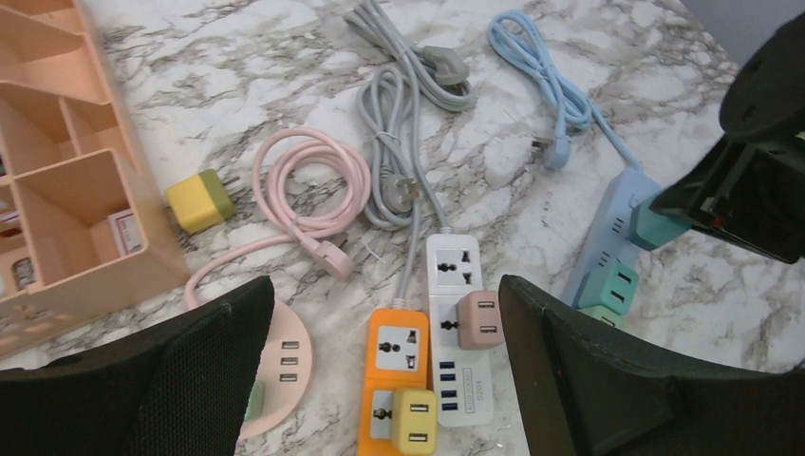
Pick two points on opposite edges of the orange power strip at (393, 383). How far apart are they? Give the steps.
Actual size ≈ 4.7 cm
Opposite edges: (365, 381), (425, 387)
Size in the image = √((425 − 365)² + (387 − 381)²) = 60 px
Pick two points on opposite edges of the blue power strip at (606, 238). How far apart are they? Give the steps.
Actual size ≈ 4.9 cm
Opposite edges: (589, 231), (638, 252)
Size in the image = √((638 − 589)² + (252 − 231)²) = 53 px
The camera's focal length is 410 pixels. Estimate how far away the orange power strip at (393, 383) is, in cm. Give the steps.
Distance from the camera = focal length × actual size / size in the image = 410 × 4.7 / 60 = 32.1 cm
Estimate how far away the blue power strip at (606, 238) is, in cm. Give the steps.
Distance from the camera = focal length × actual size / size in the image = 410 × 4.9 / 53 = 37.9 cm
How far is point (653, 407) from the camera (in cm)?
6.0
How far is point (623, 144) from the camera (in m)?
0.468
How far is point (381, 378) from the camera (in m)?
0.317
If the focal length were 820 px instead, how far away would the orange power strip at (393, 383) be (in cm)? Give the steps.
Distance from the camera = focal length × actual size / size in the image = 820 × 4.7 / 60 = 64.2 cm
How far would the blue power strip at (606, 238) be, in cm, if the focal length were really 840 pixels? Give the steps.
Distance from the camera = focal length × actual size / size in the image = 840 × 4.9 / 53 = 77.7 cm
